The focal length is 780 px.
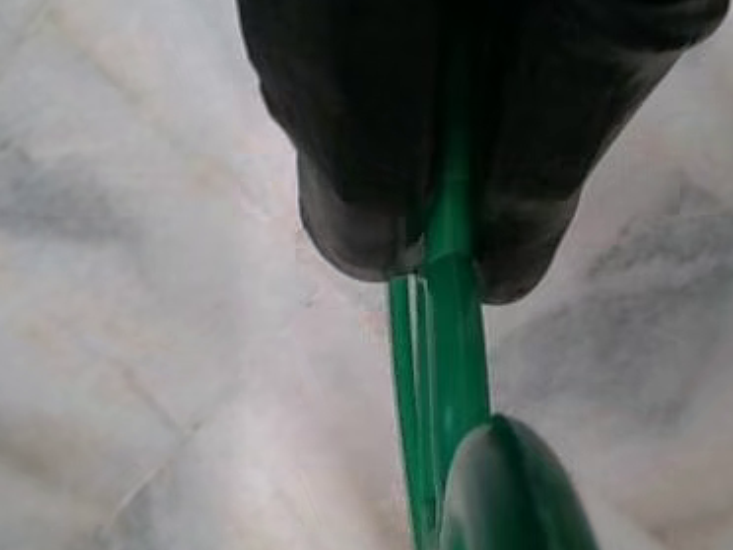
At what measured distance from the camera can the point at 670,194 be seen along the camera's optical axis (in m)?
0.62

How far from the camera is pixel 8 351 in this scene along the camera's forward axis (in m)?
0.69

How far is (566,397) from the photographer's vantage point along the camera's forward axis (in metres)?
0.63

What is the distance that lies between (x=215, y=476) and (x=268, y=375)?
0.10 m

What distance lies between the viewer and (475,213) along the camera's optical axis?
7.9cm

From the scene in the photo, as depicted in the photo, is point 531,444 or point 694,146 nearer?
point 531,444

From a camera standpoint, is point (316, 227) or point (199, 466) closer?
point (316, 227)

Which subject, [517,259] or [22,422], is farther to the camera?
[22,422]

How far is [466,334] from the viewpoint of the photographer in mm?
77

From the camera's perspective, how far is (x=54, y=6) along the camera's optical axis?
0.67 m

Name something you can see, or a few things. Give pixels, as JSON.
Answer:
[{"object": "green hanger", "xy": [471, 432]}]

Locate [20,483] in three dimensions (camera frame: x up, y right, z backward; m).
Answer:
(-0.184, -0.302, -0.693)

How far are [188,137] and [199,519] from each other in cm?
32.4

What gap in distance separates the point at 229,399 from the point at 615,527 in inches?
13.52

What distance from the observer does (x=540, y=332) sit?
63.3 centimetres

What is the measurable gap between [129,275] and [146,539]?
0.23 m

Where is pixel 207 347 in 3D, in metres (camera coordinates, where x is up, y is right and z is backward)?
(-0.063, -0.132, -0.664)

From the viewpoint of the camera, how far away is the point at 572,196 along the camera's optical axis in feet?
0.25
